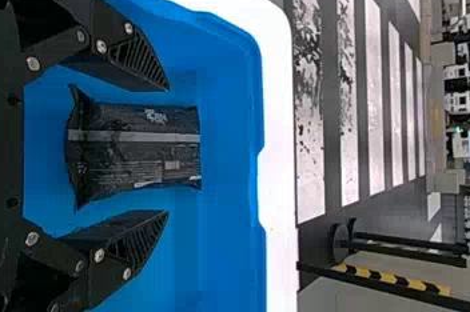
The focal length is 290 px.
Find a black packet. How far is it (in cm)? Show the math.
Location: (107, 166)
Edge pixels: (64, 147), (199, 143)
Size in pixels = √((199 - 64)² + (147 - 143)²) = 135 px
True size ≈ 11.3 cm
Distance from the camera = focal length · true size / size in pixels = 290 · 11.3 / 135 = 24.3 cm
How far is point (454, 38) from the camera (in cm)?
701.7
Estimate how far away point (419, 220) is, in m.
5.299
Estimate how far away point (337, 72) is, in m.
2.485
